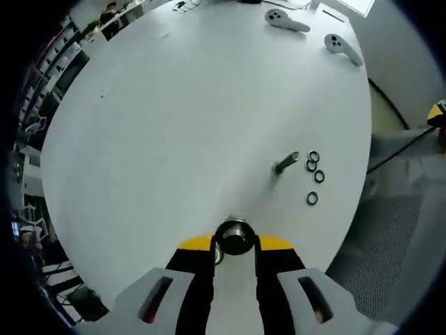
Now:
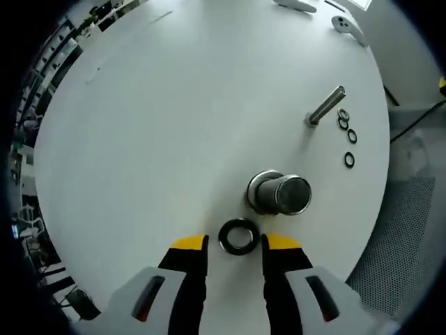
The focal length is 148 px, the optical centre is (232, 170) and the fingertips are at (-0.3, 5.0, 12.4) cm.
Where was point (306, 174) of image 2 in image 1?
[268, 212]
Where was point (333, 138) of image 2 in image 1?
[298, 180]
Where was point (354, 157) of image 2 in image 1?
[318, 195]
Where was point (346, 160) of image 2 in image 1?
[309, 199]
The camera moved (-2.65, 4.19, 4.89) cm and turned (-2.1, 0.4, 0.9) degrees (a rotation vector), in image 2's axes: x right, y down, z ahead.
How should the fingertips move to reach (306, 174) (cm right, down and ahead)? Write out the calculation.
Same point in image 1: (268, 212)
Lens distortion: too large to triangulate
Depth ≈ 13.0 cm
Right of the camera ≈ 7.1 cm
Down from the camera ≈ 0.4 cm
Offset = (right, down, depth) - fingertips = (7.1, 0.4, 13.0) - (-0.3, 5.0, 12.4) = (7.4, -4.6, 0.6) cm
Between the fingers? no
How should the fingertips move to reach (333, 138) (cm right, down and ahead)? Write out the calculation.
Same point in image 1: (298, 180)
Lens distortion: too large to triangulate
Depth ≈ 13.5 cm
Right of the camera ≈ 11.3 cm
Down from the camera ≈ -3.5 cm
Offset = (right, down, depth) - fingertips = (11.3, -3.5, 13.5) - (-0.3, 5.0, 12.4) = (11.6, -8.5, 1.1) cm
Between the fingers? no
